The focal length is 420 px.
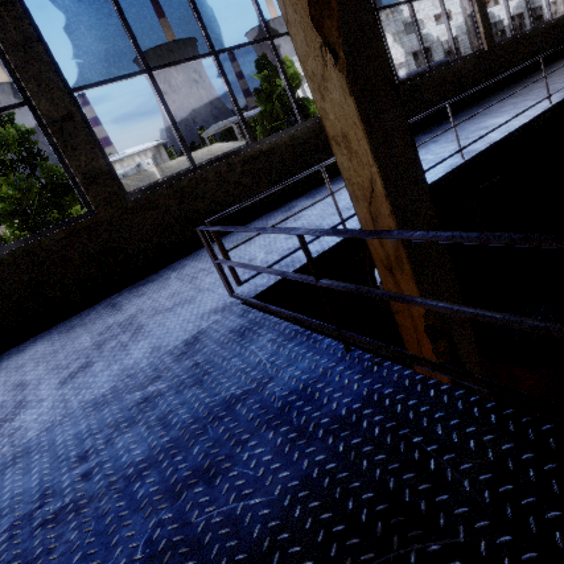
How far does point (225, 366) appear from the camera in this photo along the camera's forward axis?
2520mm

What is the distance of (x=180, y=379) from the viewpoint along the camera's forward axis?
262cm

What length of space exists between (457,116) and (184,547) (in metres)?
7.94

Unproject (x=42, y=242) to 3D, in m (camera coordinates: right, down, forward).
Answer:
(-2.51, -0.46, 4.86)

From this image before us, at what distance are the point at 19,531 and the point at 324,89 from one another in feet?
10.0

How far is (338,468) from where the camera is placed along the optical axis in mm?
1512

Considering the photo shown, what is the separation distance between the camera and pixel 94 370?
3326 mm

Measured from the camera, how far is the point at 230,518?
155cm

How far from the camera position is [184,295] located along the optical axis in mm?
4108

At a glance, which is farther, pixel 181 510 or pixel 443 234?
pixel 181 510

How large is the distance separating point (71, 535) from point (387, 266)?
271 cm

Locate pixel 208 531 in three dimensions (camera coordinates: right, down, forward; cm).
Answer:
(-23, 82, 154)

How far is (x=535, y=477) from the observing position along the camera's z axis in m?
1.16

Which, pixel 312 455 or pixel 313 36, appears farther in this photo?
pixel 313 36

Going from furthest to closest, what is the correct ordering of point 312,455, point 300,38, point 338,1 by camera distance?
1. point 300,38
2. point 338,1
3. point 312,455

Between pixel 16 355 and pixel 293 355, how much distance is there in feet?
11.4

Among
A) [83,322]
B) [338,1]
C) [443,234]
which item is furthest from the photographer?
[83,322]

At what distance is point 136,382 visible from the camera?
9.31ft

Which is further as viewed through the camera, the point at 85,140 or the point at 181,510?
the point at 85,140

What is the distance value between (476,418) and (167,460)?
4.30ft

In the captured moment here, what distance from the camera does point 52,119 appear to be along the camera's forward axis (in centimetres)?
473

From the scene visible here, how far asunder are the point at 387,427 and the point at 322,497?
0.32 meters

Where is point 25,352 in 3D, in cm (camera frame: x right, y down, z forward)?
(-244, 64, 456)
